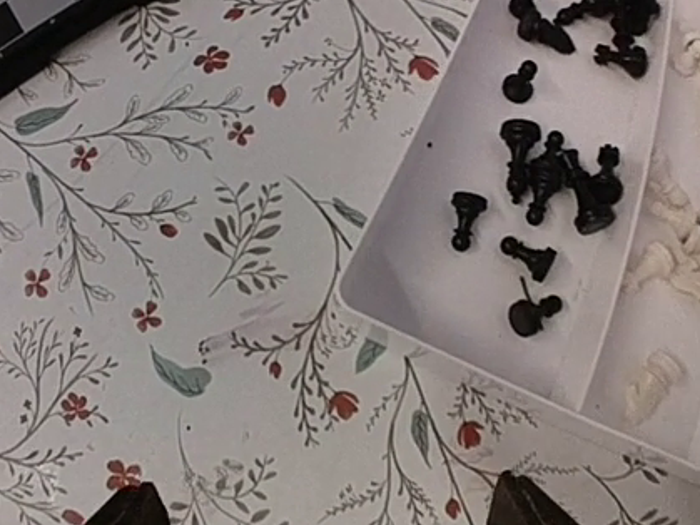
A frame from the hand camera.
> Distance from camera to the spot at pixel (84,253): does it exceed 30 cm?
(A) No
(B) Yes
A
> What's the depth of the spot at pixel (124,443) in this frame?
(A) 20.9 cm
(B) 38.0 cm
A
> Looking at this photo, is the spot at pixel (497,7) farther from the camera than the spot at pixel (321,266)?
(A) Yes
(B) No
A
> The spot at pixel (79,186) — depth?
(A) 23.8 cm
(B) 43.8 cm
(C) 12.9 cm
A
> depth of the spot at pixel (77,243)
(A) 48.4 cm
(B) 5.2 cm
(C) 11.0 cm
(D) 23.1 cm
D
> How far are the spot at pixel (77,243) and the spot at pixel (289,253) from each other?
(A) 9.5 cm
(B) 5.3 cm
(C) 3.0 cm
(D) 1.7 cm
A
